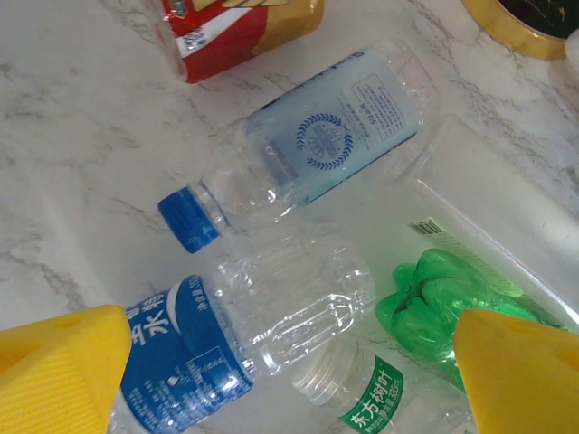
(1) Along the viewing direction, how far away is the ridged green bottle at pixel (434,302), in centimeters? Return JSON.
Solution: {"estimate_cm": 18.5}
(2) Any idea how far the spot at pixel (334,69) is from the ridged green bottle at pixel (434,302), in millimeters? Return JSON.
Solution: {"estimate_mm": 133}
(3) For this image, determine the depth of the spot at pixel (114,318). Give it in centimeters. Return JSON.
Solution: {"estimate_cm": 8.7}
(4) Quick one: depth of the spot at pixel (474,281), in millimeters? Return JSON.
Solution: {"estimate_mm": 192}
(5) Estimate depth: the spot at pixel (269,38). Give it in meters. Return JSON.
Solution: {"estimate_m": 0.202}
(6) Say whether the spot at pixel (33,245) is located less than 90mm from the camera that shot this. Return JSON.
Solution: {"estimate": false}
